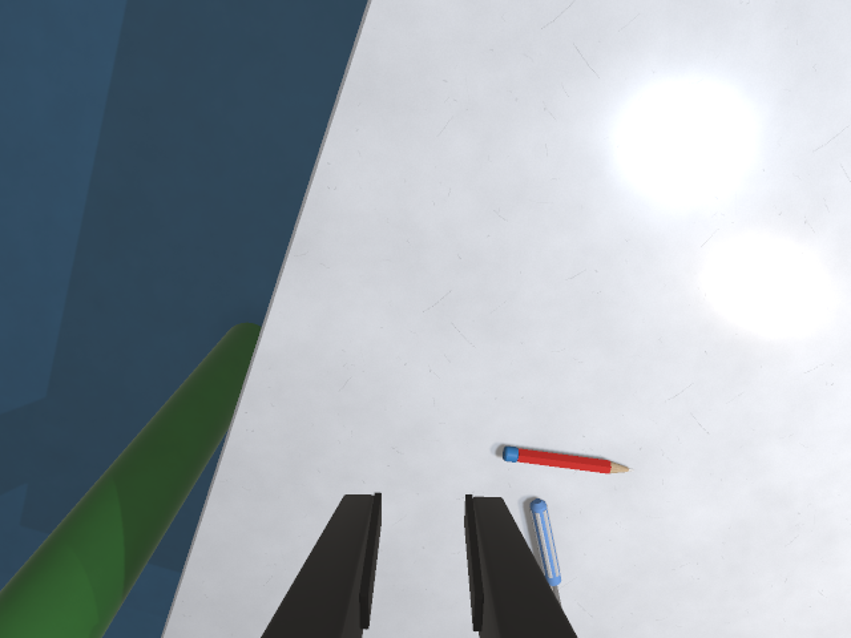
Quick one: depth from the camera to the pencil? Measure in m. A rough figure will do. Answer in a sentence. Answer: Its depth is about 0.37 meters.
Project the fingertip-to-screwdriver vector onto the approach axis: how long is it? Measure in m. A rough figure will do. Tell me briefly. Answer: Approximately 0.23 meters.
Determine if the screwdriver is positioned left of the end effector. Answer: No
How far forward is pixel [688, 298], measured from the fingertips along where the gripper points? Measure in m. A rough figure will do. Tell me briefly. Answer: About 0.24 meters along the axis.
